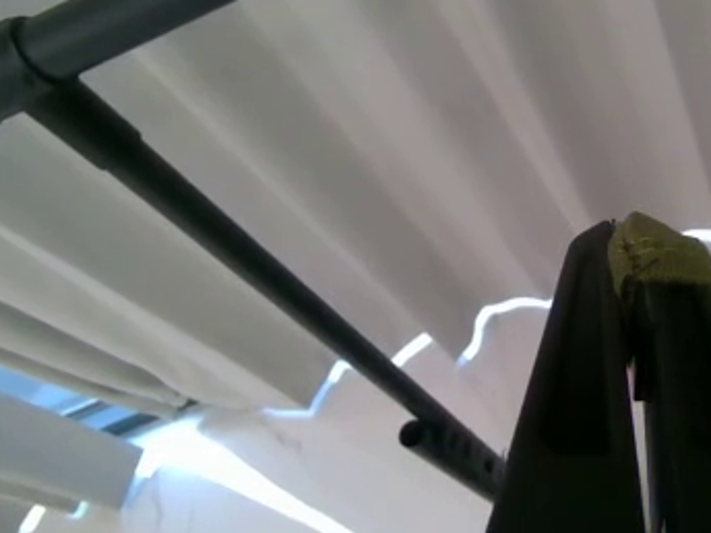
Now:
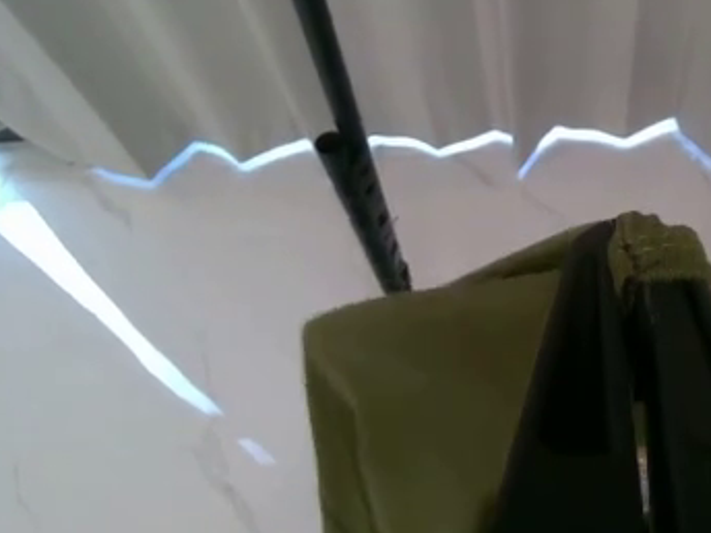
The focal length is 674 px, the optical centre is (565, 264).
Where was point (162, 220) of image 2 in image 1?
[327, 440]
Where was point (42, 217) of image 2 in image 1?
[234, 466]
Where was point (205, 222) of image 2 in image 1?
[363, 432]
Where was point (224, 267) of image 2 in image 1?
[388, 472]
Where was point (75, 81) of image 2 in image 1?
[227, 348]
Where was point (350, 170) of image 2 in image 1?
[437, 447]
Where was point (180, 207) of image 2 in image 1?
[339, 424]
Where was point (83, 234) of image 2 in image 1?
[269, 472]
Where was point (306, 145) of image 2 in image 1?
[429, 334]
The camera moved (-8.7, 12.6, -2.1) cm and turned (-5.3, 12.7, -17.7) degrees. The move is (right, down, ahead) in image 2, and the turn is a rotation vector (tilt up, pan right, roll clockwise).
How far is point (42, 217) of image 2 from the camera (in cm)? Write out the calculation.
Match in image 1: (234, 466)
Lens distortion: too large to triangulate
Depth by eye ≈ 136.7 cm
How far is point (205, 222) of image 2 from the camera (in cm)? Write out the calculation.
Match in image 1: (363, 432)
Lens distortion: small
With the camera's turn undone = (363, 432) rotated by (5.3, -12.7, 17.7) degrees = (155, 283)
Parallax in y = 283 - 222 = 61 px
Pixels from centre = 283 - 264 = 19 px
Depth = (focal length * move down - pixels from centre * move ahead) / parallax = (674 * 12.6 - 19 * (-2.1)) / 61 = (8492.4 - (-39.9)) / 61 = 8532.3 / 61 = 139.9 cm
